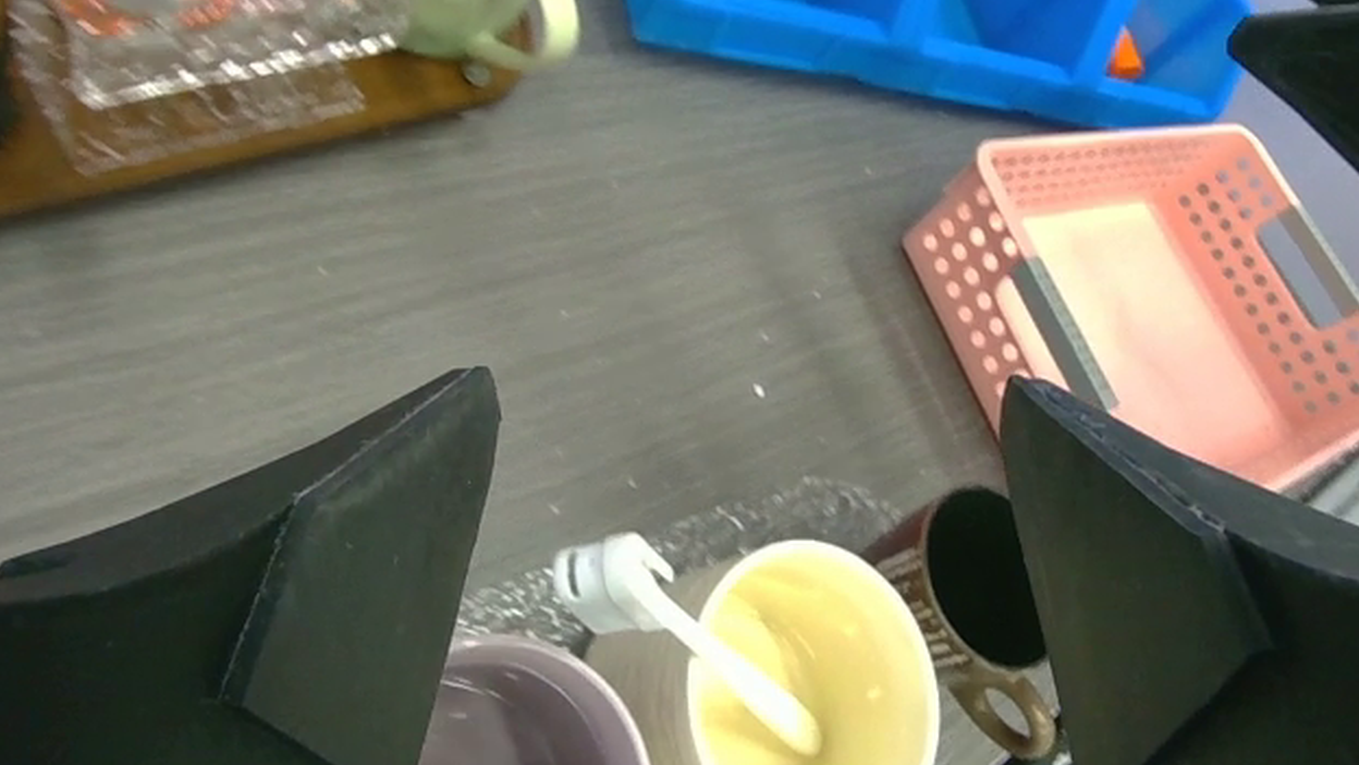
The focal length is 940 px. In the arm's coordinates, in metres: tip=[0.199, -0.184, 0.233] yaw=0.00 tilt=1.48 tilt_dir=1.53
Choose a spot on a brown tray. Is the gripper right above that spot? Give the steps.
Brown tray: at (419, 88)
Spot straight below the gripper: (547, 566)
Gap right in the image ~ -0.053 m
Gap up in the image ~ 0.218 m
Image right, in the arm's axes = (cos(yaw), sin(yaw)) = (cos(0.00), sin(0.00)) = (1.000, 0.000)
Image up, in the arm's axes = (-sin(yaw), cos(yaw)) = (0.000, 1.000)
Move = gap right * image right + gap up * image up = -0.053 * (1.000, 0.000) + 0.218 * (0.000, 1.000) = (-0.053, 0.218) m
Target = tip + move = (0.199, -0.184) + (-0.053, 0.218) = (0.146, 0.034) m
Length of the move = sqrt((-0.053)**2 + 0.218**2) = 0.224 m
Lined up (within 0.02 m)? 0.224 >= 0.02, so no
